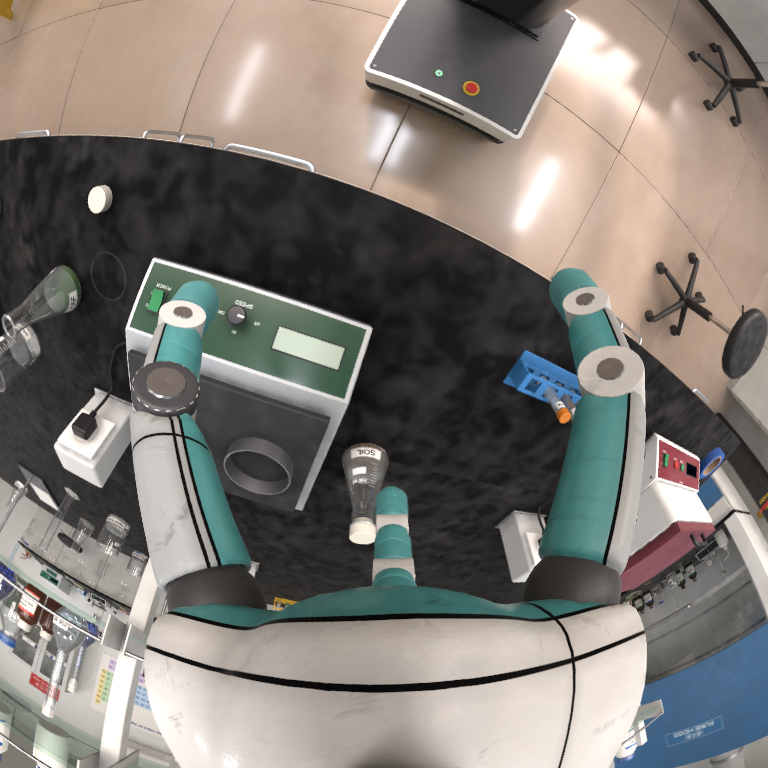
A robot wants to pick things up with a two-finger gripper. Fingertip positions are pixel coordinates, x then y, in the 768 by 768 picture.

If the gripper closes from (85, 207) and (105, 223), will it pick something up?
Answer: No

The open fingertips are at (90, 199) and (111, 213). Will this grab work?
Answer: Yes

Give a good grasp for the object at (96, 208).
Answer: [[101, 178], [104, 219]]

